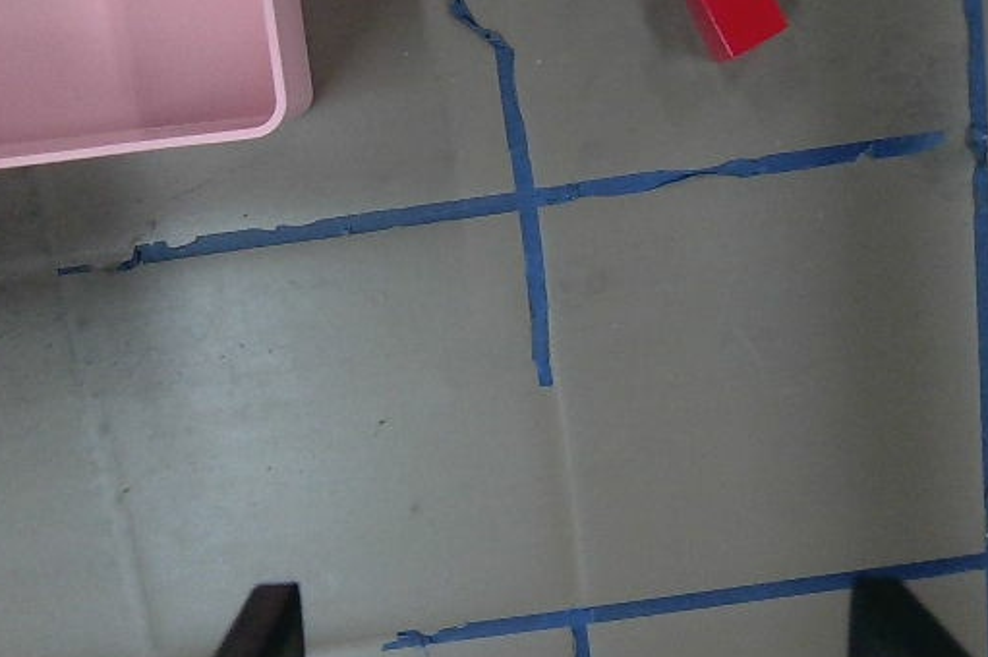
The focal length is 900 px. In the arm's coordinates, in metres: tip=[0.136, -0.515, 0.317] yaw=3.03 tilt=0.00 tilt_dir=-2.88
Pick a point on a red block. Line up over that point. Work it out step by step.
Red block: pixel (735, 6)
Spot straight below the gripper: (526, 318)
Gap right in the image ≈ 0.102 m
Gap up in the image ≈ 0.152 m
Image right, in the arm's axes = (cos(yaw), sin(yaw)) = (cos(3.03), sin(3.03)) = (-0.994, 0.111)
Image up, in the arm's axes = (-sin(yaw), cos(yaw)) = (-0.111, -0.994)
Move = gap right * image right + gap up * image up = 0.102 * (-0.994, 0.111) + 0.152 * (-0.111, -0.994) = (-0.118, -0.140) m
Goal = tip + move = (0.136, -0.515) + (-0.118, -0.140) = (0.018, -0.655) m
Length of the move = sqrt((-0.118)^2 + (-0.140)^2) = 0.183 m
Lined up before the move (within 0.02 m)? 0.183 >= 0.02, so no
